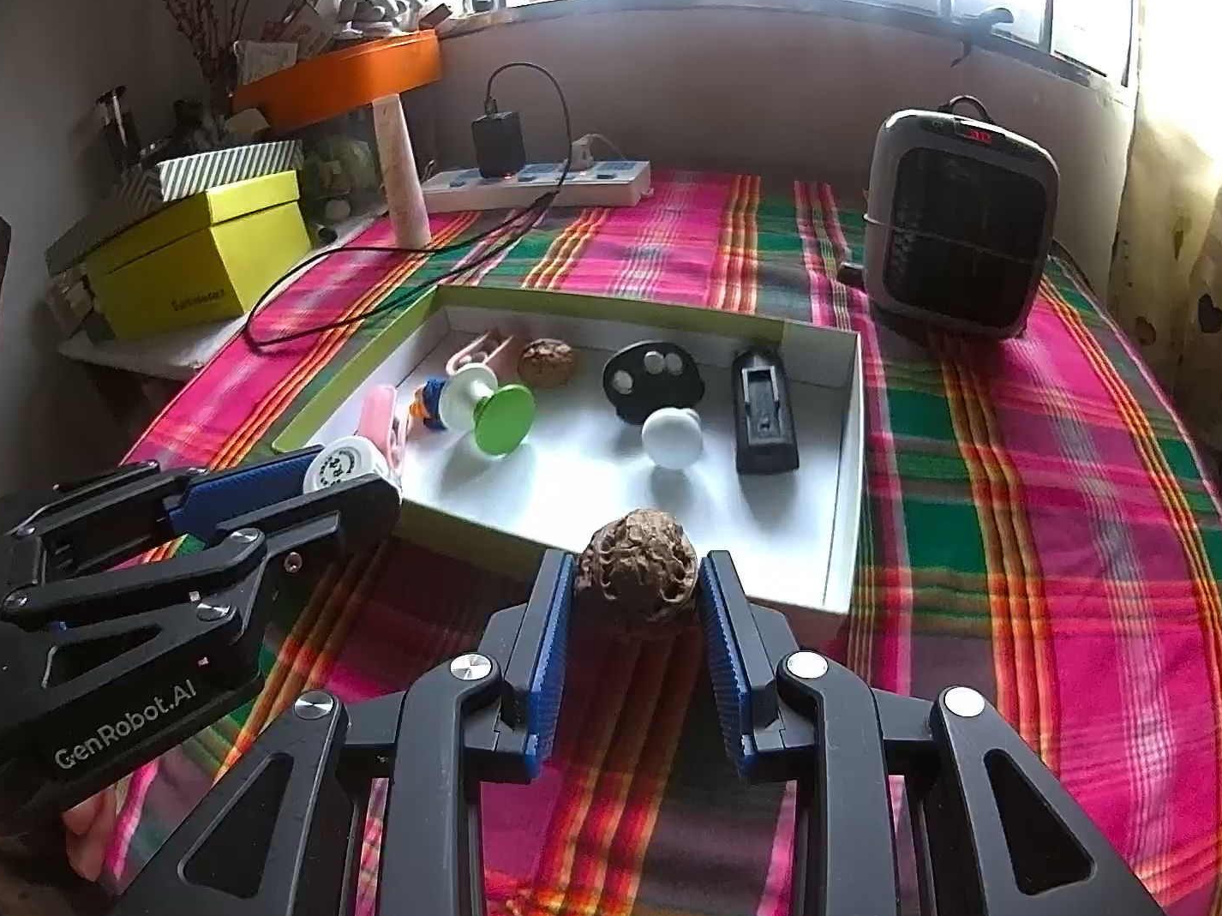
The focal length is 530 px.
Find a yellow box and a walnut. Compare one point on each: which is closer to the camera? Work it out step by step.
Yellow box: pixel (208, 274), depth ≈ 35.9 cm
Walnut: pixel (637, 568), depth ≈ 10.4 cm
Compare the depths: 10.4 < 35.9
Closer to the camera: walnut
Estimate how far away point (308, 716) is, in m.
0.060
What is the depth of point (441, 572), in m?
0.194
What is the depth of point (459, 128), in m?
0.614
